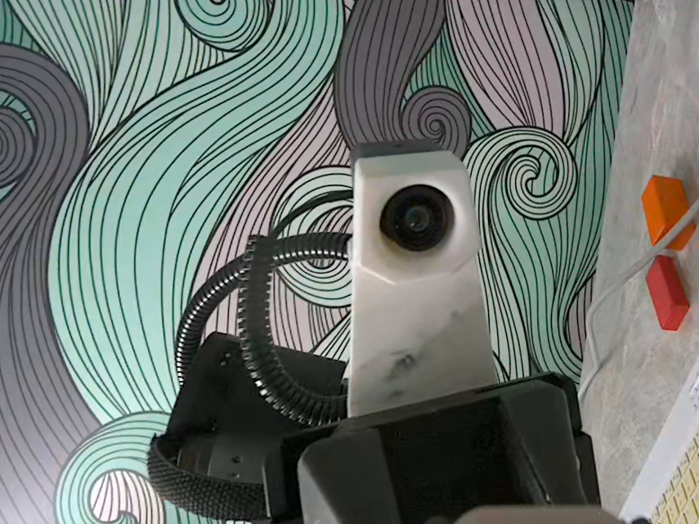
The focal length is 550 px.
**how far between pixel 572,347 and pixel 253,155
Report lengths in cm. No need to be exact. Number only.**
48

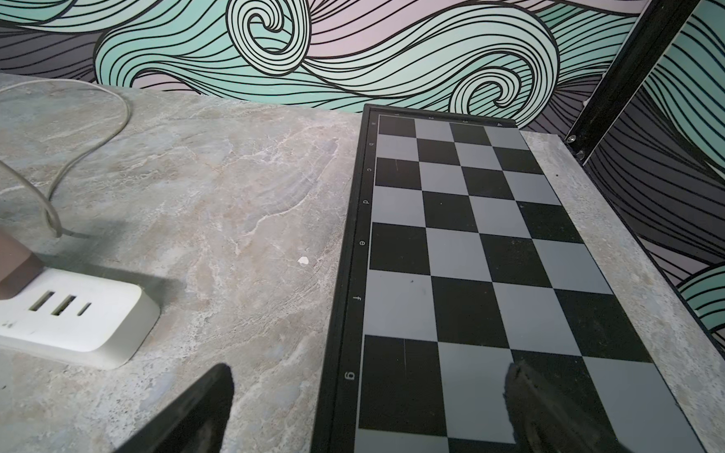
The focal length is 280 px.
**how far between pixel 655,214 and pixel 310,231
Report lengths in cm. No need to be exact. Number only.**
39

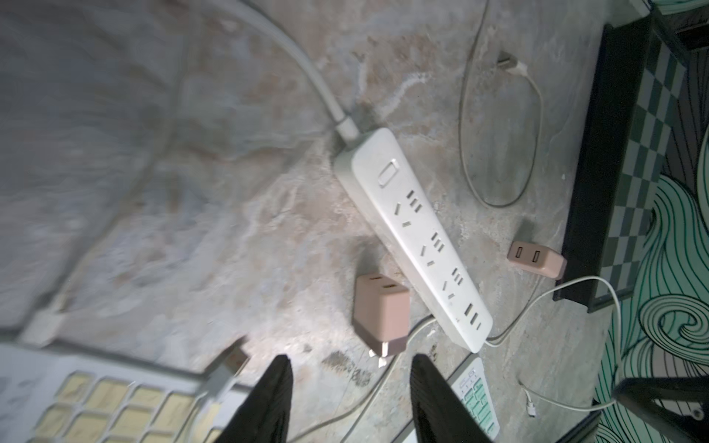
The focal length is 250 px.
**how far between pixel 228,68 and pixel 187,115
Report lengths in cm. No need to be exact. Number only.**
3

